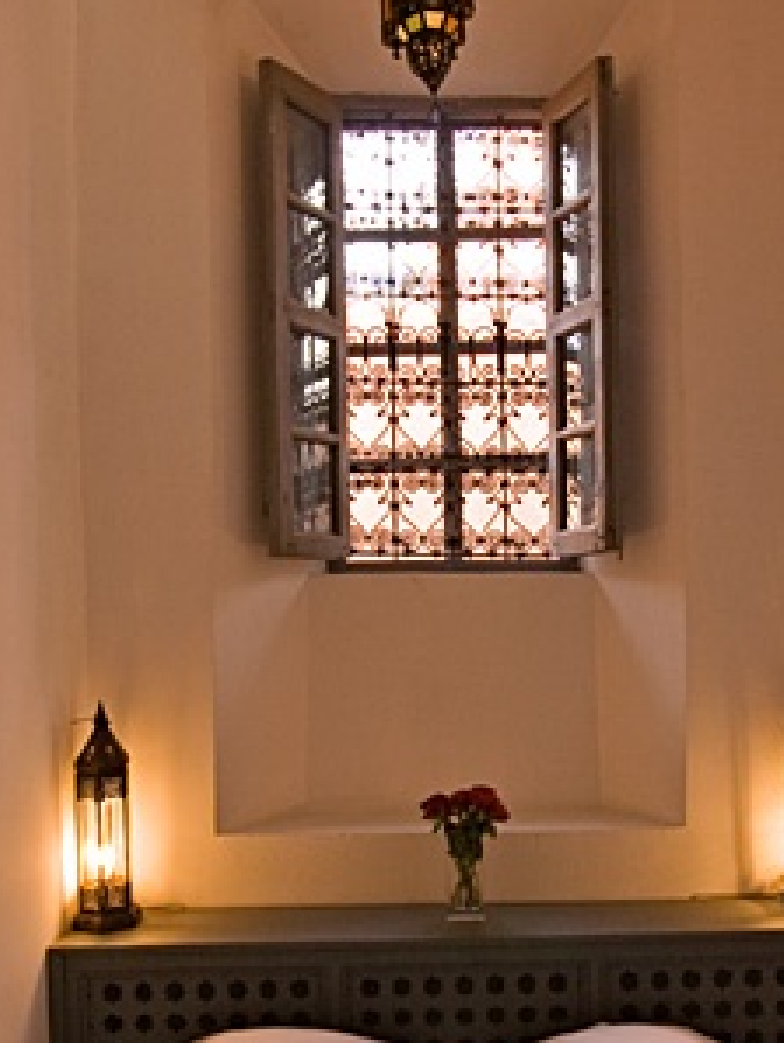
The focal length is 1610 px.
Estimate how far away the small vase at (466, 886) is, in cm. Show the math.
Edges: (467, 849), (466, 922)
Real span ≈ 17.0 cm
Apparent span = √((467 - 466)² + (922 - 849)²) = 73 px
Depth = focal length · real span / apparent span = 1610 · 17.0 / 73 = 374.9 cm
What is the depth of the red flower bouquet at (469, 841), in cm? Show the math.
Edges: (439, 791), (478, 916)
Real span ≈ 30.7 cm
Apparent span = √((478 - 439)² + (916 - 791)²) = 131 px
Depth = focal length · real span / apparent span = 1610 · 30.7 / 131 = 377.3 cm
